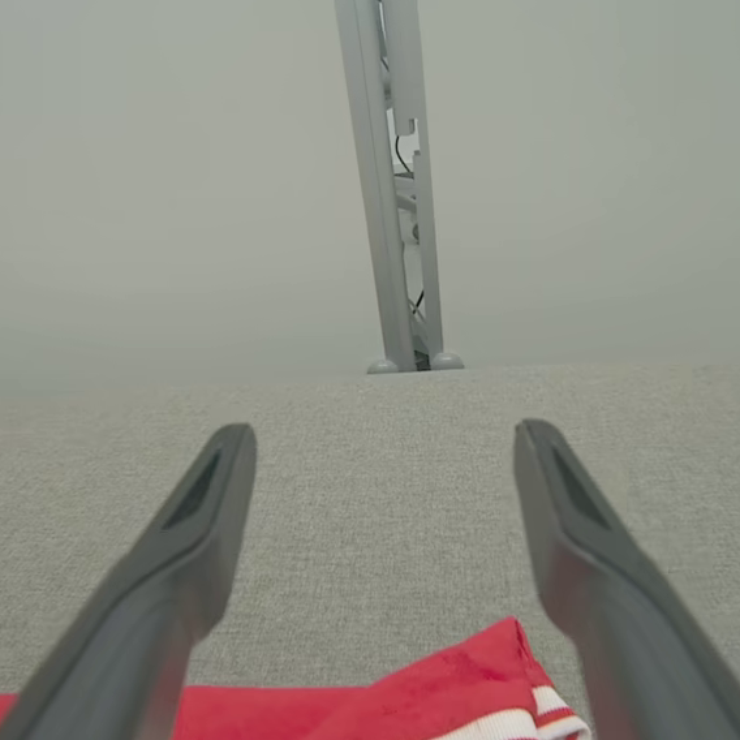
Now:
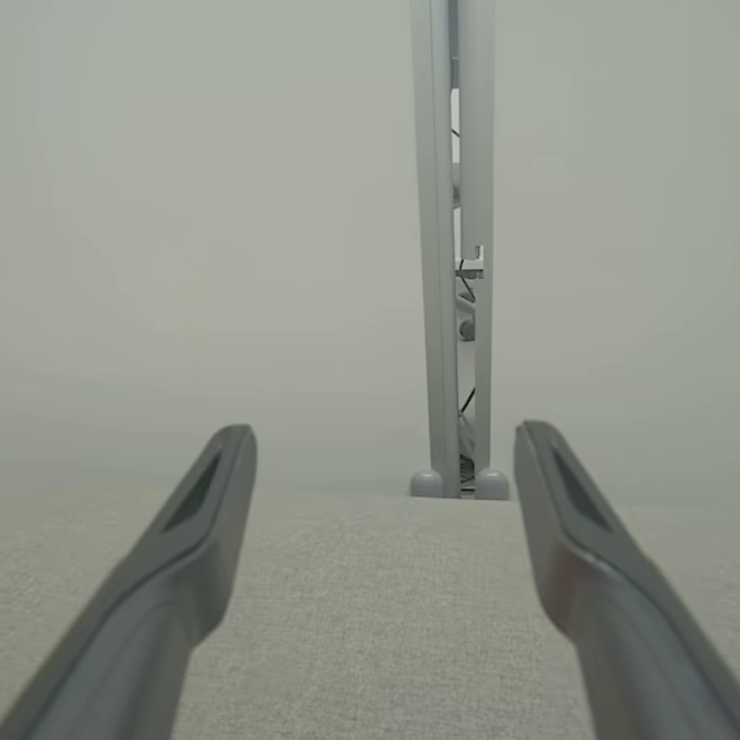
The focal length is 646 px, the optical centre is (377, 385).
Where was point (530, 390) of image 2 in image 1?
[476, 269]
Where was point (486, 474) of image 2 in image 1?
[440, 358]
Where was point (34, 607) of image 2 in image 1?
out of view
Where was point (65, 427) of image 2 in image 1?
[9, 354]
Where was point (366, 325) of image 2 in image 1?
[305, 216]
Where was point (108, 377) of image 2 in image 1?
[46, 296]
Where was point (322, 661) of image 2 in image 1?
[273, 515]
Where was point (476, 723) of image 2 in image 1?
[422, 549]
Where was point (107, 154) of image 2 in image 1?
[8, 52]
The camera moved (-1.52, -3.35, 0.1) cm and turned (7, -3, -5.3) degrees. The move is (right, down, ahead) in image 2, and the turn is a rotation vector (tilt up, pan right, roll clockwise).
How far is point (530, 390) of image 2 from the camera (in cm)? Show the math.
Same point in image 1: (476, 269)
Lens distortion: small
Corrected for the turn = (476, 269) rotated by (-7, 3, 5.3) degrees = (516, 359)
Parallax in y = 359 - 390 = -31 px
Pixels from centre = 359 - 385 = -26 px
Depth = (focal length * move down - pixels from centre * move ahead) / parallax = (646 * (-3.35) - (-26) * 0.1) / (-31) = (-2164.1 - (-2.6)) / (-31) = -2161.5 / (-31) = 69.7 cm
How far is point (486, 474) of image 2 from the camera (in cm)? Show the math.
Same point in image 1: (440, 358)
Lens distortion: small
Corrected for the turn = (440, 358) rotated by (-7, 3, 5.3) degrees = (473, 445)
Parallax in y = 445 - 474 = -29 px
Pixels from centre = 445 - 385 = 60 px
Depth = (focal length * move down - pixels from centre * move ahead) / parallax = (646 * (-3.35) - 60 * 0.1) / (-29) = (-2164.1 - 6) / (-29) = -2170.1 / (-29) = 74.8 cm
